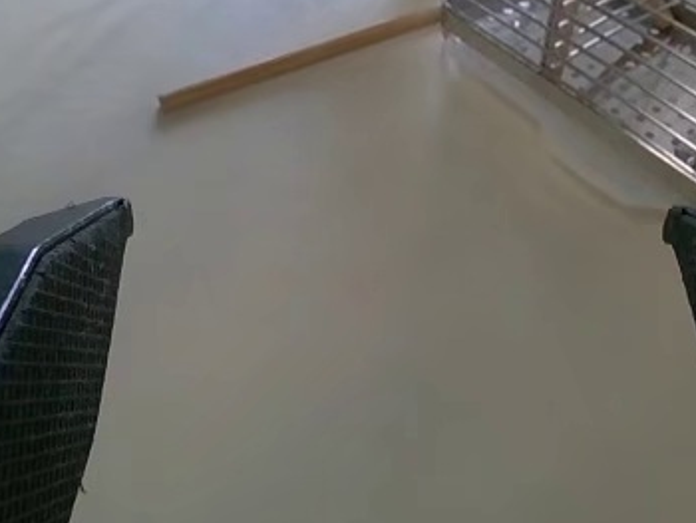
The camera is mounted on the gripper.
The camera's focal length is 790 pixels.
- the spot at pixel x=44, y=480 camera distance: 7.2 centimeters
- the spot at pixel x=502, y=177 z-depth: 32.0 centimeters
- sensor-to-spot at pixel x=172, y=112 distance: 35.6 centimeters
- depth to the spot at pixel x=311, y=0: 40.5 centimeters
- lens-to-spot at pixel x=376, y=158 distance: 33.2 centimeters
